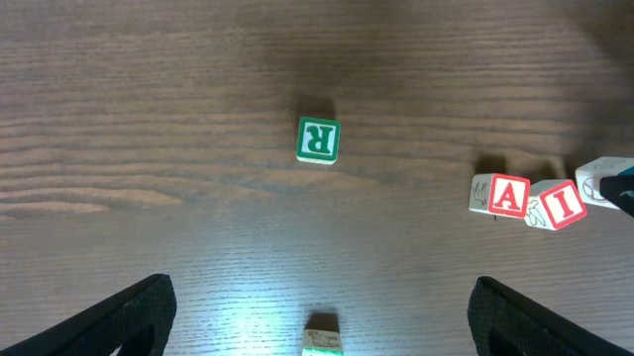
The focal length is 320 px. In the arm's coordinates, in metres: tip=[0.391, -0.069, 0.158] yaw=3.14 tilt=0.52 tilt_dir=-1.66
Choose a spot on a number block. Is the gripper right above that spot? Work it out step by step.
Number block: at (556, 203)
Going straight down, the gripper lands at: (307, 232)
Gap right in the image: about 0.186 m
Gap up in the image: about 0.025 m
Image right, in the arm's axes = (cos(yaw), sin(yaw)) = (cos(3.14), sin(3.14)) = (-1.000, 0.002)
Image up, in the arm's axes = (-sin(yaw), cos(yaw)) = (-0.002, -1.000)
Move = gap right * image right + gap up * image up = 0.186 * (-1.000, 0.002) + 0.025 * (-0.002, -1.000) = (-0.186, -0.025) m
Target = tip + move = (0.391, -0.069) + (-0.186, -0.025) = (0.205, -0.094) m
Length of the move = sqrt((-0.186)^2 + (-0.025)^2) = 0.188 m
Lined up (within 0.02 m)? 0.188 >= 0.02, so no
